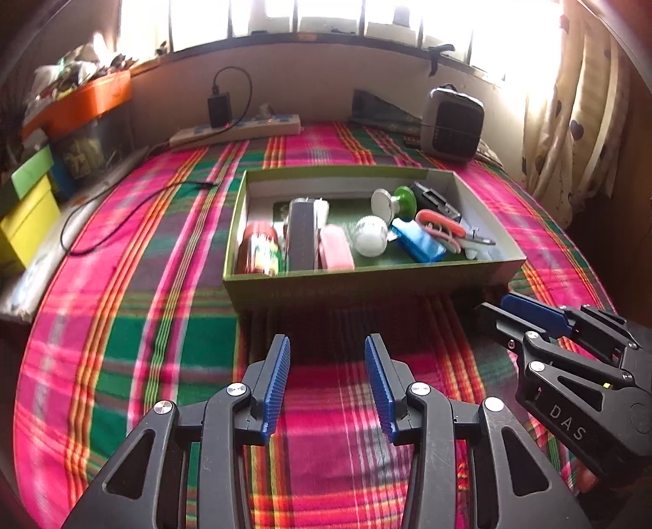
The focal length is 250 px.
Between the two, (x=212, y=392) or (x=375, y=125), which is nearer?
(x=212, y=392)

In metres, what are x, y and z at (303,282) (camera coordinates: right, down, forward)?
(-0.013, 0.004, 0.145)

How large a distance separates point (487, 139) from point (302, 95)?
1.648 ft

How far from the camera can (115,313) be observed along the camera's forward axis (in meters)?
0.152

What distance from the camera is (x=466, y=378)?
0.138 m

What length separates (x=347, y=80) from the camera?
1.369 ft

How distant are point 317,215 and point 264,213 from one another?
0.072m

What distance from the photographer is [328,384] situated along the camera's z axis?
13.6 cm

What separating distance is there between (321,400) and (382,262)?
0.383ft

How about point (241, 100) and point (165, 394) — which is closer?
point (165, 394)

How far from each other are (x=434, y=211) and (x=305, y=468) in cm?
24.0

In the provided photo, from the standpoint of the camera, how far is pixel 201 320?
0.515 feet

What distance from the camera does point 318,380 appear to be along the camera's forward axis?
0.137 meters

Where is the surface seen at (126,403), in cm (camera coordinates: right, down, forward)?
(-13.1, 8.4, 11.0)

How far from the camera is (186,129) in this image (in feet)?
1.292

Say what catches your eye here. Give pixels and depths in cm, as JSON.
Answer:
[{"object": "pink-and-green plaid cloth", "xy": [135, 285], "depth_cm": 17.2}]

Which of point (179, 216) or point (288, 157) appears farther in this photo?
point (288, 157)

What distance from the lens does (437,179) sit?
26.2cm
